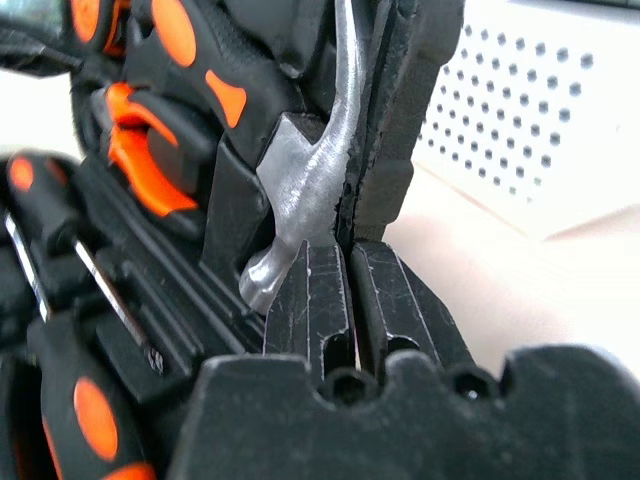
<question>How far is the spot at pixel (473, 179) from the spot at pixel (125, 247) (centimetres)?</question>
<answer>23.6 cm.</answer>
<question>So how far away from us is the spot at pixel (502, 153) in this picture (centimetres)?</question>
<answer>26.4 cm.</answer>
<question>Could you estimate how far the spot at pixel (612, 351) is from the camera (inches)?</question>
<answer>7.4 in.</answer>
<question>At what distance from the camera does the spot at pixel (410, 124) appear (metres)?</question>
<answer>0.084 m.</answer>
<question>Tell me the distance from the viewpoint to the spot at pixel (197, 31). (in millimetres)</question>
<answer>123 mm.</answer>
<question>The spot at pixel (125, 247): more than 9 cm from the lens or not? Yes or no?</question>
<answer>Yes.</answer>
